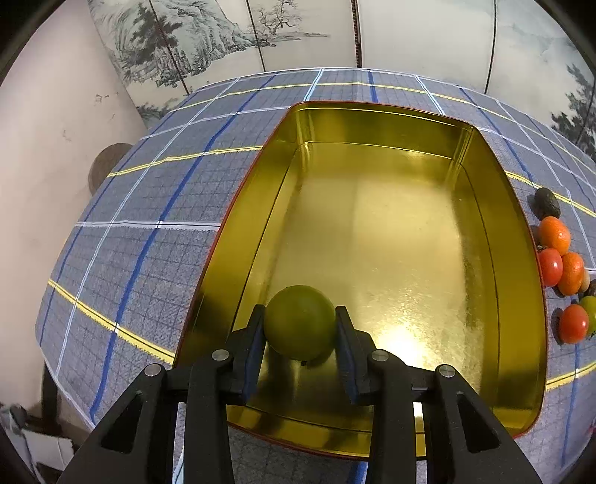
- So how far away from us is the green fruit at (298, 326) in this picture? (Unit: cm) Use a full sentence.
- From where the picture was taken, the green fruit at (298, 326) is about 9.7 centimeters away.
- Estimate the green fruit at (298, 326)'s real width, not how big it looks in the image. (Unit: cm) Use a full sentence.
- From the image, the width of the green fruit at (298, 326) is estimated at 3.3 centimeters.
